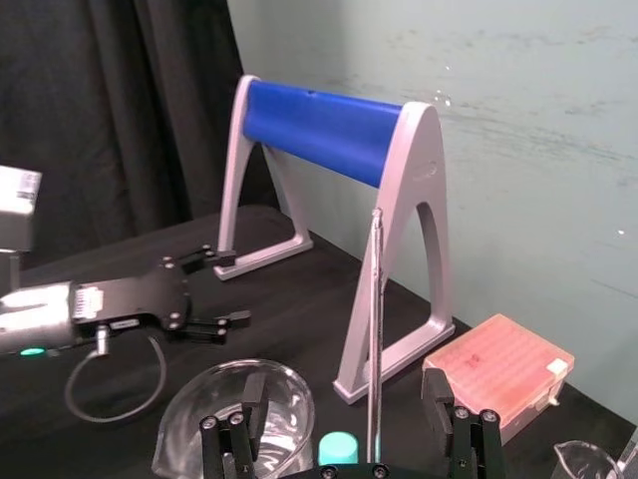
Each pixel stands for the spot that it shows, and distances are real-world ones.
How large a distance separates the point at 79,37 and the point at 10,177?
0.85 m

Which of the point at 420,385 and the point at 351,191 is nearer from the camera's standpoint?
the point at 420,385

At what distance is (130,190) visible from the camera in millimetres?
984

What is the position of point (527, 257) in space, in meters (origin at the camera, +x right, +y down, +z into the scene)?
(0.353, 0.021, 0.673)

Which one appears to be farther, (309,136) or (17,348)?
(309,136)

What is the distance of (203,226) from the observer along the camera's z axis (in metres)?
0.74

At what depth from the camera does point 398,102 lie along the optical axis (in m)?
0.80

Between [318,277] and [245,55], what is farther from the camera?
[245,55]

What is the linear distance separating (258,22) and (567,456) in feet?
3.96

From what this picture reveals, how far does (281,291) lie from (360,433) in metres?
0.24

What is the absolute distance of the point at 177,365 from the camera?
444 millimetres

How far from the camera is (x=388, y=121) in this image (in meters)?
0.32

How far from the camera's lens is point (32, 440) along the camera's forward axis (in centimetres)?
36.8

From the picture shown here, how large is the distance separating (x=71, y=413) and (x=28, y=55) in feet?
3.02

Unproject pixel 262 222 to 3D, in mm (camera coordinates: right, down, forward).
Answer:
(-114, -45, 746)

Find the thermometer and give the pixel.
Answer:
(375,328)

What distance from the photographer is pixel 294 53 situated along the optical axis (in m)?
1.03

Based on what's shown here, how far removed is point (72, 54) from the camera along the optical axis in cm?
90.3
